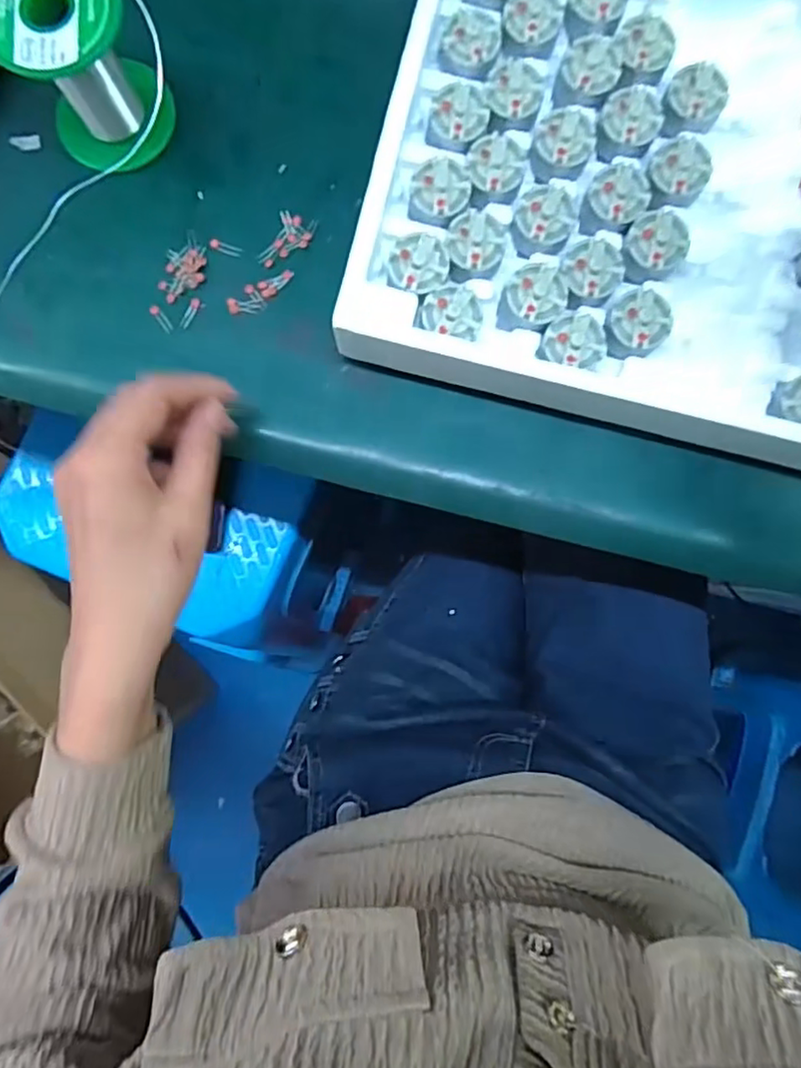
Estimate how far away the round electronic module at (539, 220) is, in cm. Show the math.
Opposite edges: (545, 184), (545, 254)
Physical span ≈ 3.6 cm
Apparent span = 254 − 184 = 70 px
Focal length ≈ 610 px
Distance from the camera = focal length × physical span ÷ apparent span = 610 × 3.6 ÷ 70 = 31.4 cm
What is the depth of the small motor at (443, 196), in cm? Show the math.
Opposite edges: (440, 157), (440, 227)
Physical span ≈ 3.7 cm
Apparent span = 227 − 157 = 70 px
Distance from the camera = focal length × physical span ÷ apparent span = 610 × 3.7 ÷ 70 = 32.2 cm
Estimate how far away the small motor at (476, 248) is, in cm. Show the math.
Opposite edges: (474, 209), (474, 279)
Physical span ≈ 3.6 cm
Apparent span = 279 − 209 = 70 px
Distance from the camera = focal length × physical span ÷ apparent span = 610 × 3.6 ÷ 70 = 31.4 cm
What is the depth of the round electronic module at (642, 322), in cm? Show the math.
Opposite edges: (638, 287), (638, 357)
Physical span ≈ 3.6 cm
Apparent span = 357 − 287 = 70 px
Distance from the camera = focal length × physical span ÷ apparent span = 610 × 3.6 ÷ 70 = 31.4 cm
